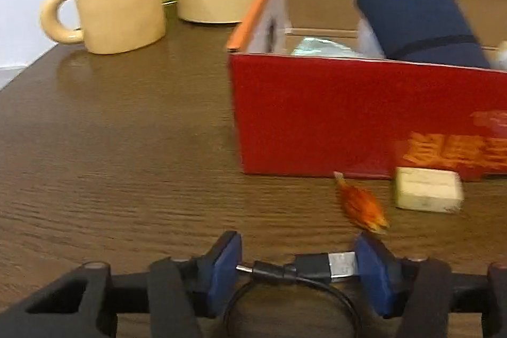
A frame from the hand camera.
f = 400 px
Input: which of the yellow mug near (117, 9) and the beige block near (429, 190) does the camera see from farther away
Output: yellow mug
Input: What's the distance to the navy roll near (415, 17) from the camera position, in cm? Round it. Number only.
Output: 22
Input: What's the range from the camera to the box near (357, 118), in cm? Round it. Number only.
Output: 18
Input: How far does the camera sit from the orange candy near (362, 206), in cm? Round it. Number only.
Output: 18
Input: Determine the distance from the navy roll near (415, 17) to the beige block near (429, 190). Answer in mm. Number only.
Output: 106
